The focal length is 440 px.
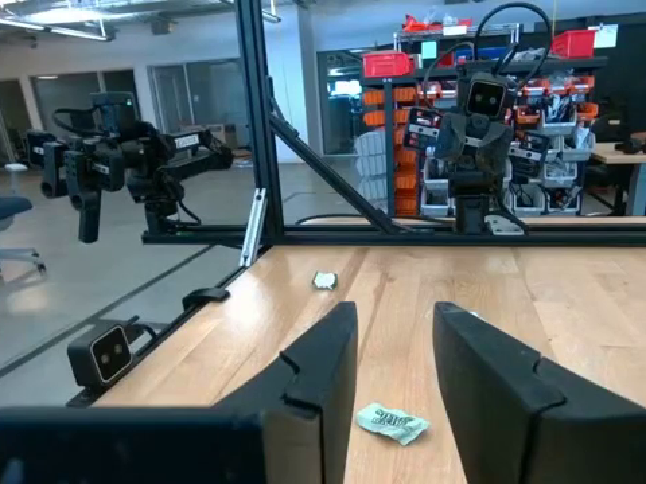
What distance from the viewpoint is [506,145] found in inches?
21.40

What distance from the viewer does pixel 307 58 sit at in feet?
15.513

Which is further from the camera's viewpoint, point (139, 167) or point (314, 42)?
point (314, 42)

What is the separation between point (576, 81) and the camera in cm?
190.7

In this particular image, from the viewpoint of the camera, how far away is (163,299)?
8.511ft

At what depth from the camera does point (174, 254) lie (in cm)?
334.9

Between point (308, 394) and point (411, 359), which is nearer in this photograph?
point (308, 394)

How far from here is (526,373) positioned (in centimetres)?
6.6

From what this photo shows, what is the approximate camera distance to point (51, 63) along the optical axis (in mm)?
4870

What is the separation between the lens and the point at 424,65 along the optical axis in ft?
7.628

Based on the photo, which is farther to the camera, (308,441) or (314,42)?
(314,42)

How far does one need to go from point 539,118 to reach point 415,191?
750mm

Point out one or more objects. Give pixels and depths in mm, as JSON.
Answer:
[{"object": "sachet", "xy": [390, 422], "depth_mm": 338}]

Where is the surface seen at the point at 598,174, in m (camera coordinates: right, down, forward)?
(1.426, -0.352, 2.154)

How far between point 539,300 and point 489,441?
19.83 inches

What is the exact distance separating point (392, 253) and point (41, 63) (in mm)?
5567

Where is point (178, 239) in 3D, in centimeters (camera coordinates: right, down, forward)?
(-27.8, -0.4, 86.2)

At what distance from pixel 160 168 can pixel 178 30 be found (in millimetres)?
4672
